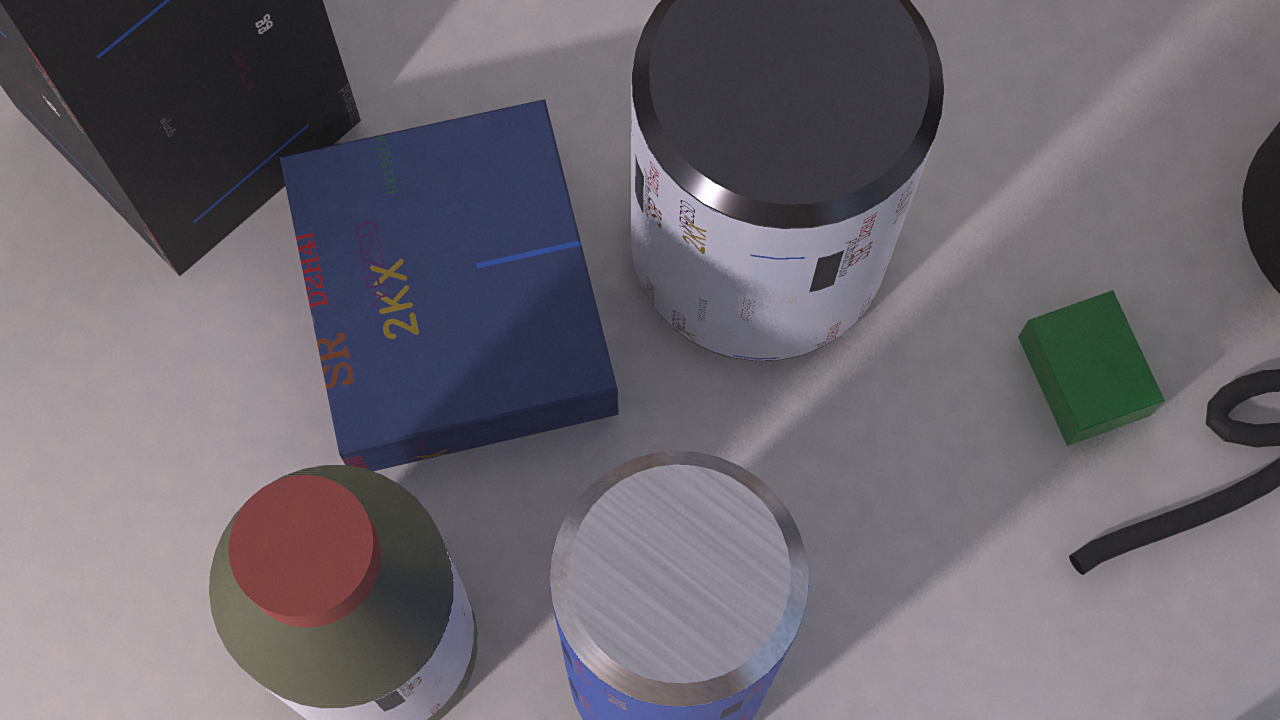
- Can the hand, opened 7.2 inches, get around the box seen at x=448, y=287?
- Yes.
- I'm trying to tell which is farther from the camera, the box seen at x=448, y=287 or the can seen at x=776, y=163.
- The box.
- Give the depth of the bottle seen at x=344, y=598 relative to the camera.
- ~15.3 inches.
